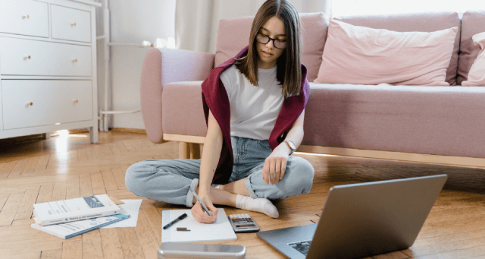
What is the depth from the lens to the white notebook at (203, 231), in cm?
101.7
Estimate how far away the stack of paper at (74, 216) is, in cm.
110.4
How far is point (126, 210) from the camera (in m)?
1.196
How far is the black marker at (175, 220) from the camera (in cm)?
108.3
